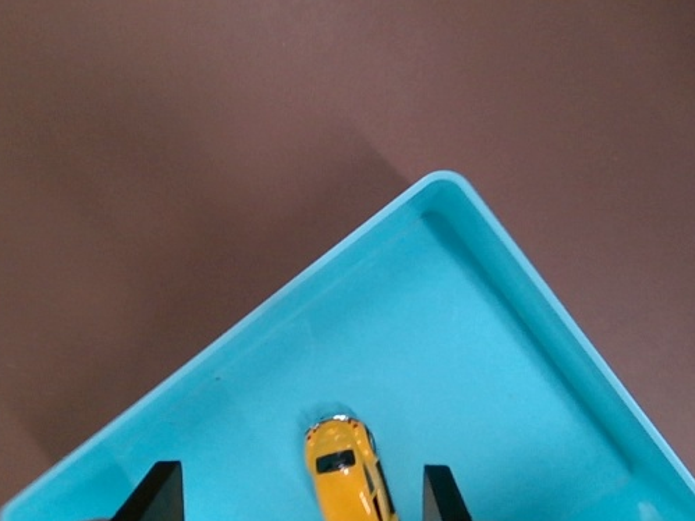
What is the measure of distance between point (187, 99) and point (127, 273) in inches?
5.03

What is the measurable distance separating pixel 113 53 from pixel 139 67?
0.86 inches

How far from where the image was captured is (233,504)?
0.37m

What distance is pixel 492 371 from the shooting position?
1.151 feet

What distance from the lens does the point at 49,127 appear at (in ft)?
1.26

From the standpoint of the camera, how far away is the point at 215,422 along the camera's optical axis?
0.37 m

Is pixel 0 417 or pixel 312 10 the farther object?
pixel 0 417

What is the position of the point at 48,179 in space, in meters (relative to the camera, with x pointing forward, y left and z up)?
(0.384, 0.214, 0.058)

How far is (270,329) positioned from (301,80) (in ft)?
0.55

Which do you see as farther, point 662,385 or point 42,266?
point 42,266

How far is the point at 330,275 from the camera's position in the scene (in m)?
0.36

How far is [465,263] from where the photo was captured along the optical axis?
0.35 m

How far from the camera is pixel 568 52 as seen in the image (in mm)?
344

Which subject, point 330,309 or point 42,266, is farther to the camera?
point 42,266

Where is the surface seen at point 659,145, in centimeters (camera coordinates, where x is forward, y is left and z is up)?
(33.9, -19.4, 7.1)

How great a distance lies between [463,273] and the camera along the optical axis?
352 mm

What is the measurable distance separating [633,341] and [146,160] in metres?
0.34
